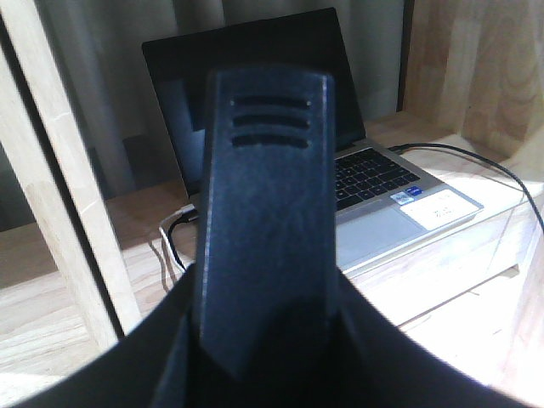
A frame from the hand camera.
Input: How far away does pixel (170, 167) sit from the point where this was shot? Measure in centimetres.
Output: 72.1 centimetres
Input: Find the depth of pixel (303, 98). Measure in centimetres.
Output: 9.5 centimetres
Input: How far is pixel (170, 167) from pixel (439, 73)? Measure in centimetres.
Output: 48.0 centimetres
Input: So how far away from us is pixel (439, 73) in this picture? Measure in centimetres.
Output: 70.6 centimetres
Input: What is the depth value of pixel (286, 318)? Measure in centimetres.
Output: 9.0 centimetres
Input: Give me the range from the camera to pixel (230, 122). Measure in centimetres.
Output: 9.4 centimetres
